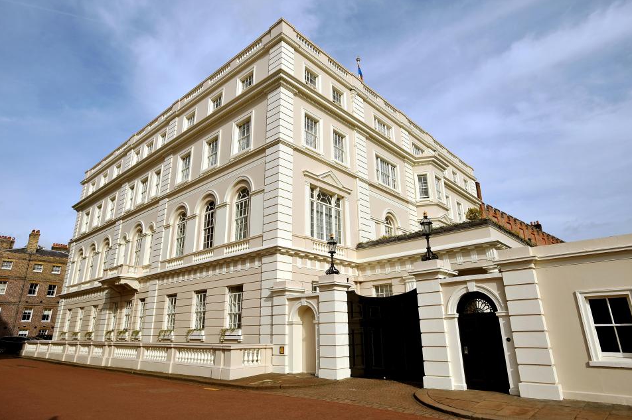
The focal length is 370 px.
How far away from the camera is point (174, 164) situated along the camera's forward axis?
24.9 metres

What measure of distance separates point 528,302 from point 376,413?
4.56 m

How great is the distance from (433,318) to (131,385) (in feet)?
32.1

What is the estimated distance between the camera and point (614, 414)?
6.94 metres

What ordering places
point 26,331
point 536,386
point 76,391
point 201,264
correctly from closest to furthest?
point 536,386 → point 76,391 → point 201,264 → point 26,331

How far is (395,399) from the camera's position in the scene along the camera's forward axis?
9.16 m

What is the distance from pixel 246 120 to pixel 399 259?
433 inches

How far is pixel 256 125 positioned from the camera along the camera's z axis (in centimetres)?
1937

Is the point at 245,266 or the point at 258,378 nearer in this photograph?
the point at 258,378

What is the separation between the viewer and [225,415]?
302 inches

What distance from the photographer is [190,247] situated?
2086 cm

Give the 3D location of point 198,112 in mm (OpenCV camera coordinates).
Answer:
(-7691, -6416, 24462)

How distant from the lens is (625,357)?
794cm

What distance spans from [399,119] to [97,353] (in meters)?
24.9

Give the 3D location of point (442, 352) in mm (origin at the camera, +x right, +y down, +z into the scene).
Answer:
(3457, 3896, 10184)

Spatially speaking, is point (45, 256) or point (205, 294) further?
point (45, 256)

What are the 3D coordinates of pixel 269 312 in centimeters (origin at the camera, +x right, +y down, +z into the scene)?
(-188, 419, 1521)

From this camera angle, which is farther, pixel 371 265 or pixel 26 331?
pixel 26 331

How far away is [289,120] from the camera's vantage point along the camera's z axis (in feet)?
60.4

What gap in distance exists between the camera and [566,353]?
27.9 feet

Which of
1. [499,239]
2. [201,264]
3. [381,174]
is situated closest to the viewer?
[499,239]

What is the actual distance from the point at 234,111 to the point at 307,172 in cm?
627

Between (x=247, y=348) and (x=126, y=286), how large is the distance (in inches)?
561
